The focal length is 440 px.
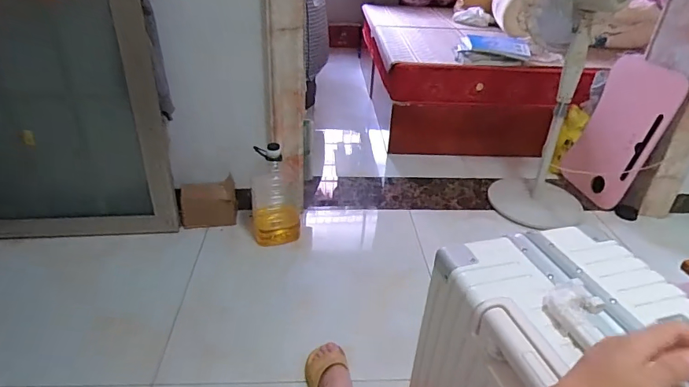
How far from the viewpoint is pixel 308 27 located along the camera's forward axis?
7.958 ft

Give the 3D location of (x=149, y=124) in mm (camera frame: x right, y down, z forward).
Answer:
(-622, -220, 1410)

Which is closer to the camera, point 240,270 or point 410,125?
point 240,270

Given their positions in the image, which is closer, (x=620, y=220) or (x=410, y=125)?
(x=620, y=220)

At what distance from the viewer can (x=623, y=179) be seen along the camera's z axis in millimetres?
1860

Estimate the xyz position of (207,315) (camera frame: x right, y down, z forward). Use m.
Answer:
(-0.439, 0.391, 1.412)

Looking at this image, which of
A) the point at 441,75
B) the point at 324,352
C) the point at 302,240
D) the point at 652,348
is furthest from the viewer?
the point at 441,75

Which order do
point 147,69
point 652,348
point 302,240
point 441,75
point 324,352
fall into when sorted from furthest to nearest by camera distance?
point 441,75 → point 302,240 → point 147,69 → point 324,352 → point 652,348

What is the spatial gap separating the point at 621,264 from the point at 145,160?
1.352 m

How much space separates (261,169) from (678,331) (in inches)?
53.04

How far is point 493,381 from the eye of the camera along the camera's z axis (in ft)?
1.640

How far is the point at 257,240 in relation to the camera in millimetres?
1615

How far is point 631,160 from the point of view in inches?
71.88

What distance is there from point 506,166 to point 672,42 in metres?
0.809

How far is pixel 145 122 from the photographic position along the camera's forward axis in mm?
1396

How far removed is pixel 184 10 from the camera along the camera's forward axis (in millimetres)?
1382

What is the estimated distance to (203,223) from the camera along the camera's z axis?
1.671m

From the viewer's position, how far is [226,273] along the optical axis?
153.8 centimetres

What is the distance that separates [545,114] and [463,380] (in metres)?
1.831

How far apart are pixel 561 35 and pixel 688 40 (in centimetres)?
47.8

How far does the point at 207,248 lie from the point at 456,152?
1.312 m

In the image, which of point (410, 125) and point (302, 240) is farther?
point (410, 125)

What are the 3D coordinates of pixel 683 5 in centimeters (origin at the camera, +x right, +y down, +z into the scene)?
(131.8, -73.3, 171.9)
